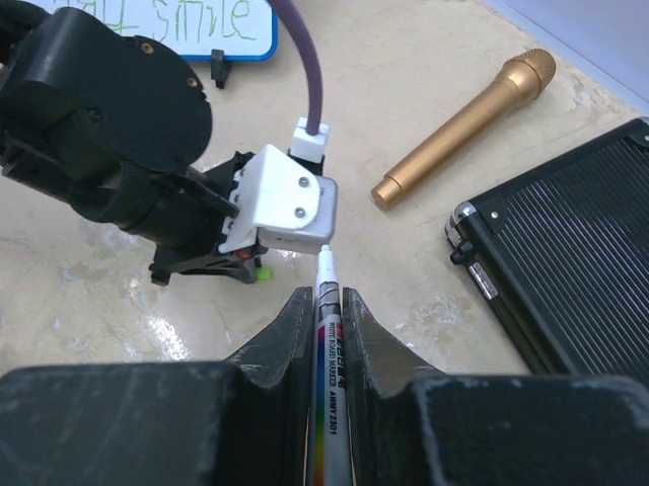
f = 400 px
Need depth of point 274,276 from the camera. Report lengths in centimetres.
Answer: Point 274,276 appears at a camera distance of 38.1 cm.
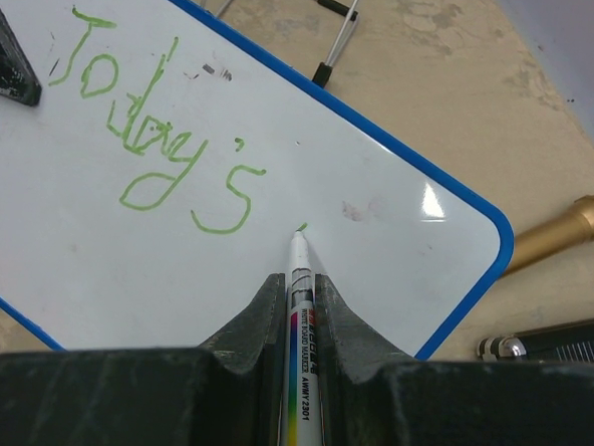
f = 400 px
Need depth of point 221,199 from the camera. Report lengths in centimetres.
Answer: Point 221,199 appears at a camera distance of 20.7 cm.
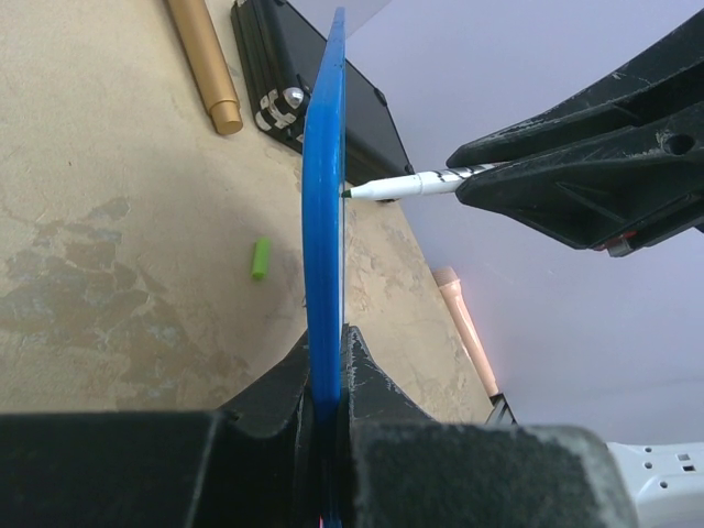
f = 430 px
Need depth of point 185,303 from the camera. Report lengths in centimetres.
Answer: Point 185,303 appears at a camera distance of 29.2 cm.
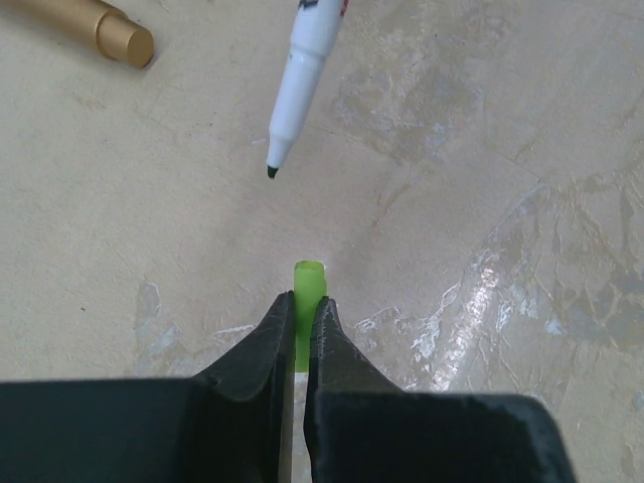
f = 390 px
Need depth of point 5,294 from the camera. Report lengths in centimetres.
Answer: Point 5,294 appears at a camera distance of 22.1 cm.
